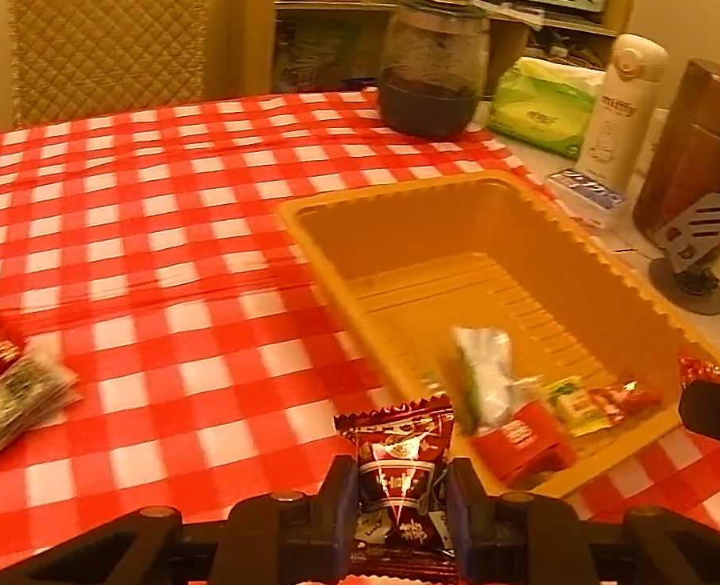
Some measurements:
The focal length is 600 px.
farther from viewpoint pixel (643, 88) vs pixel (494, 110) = pixel (494, 110)
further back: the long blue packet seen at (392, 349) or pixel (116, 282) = not found
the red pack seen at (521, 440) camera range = 30.4 cm
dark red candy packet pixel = (401, 460)
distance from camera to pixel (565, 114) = 69.3 cm
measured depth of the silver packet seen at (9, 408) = 30.5 cm
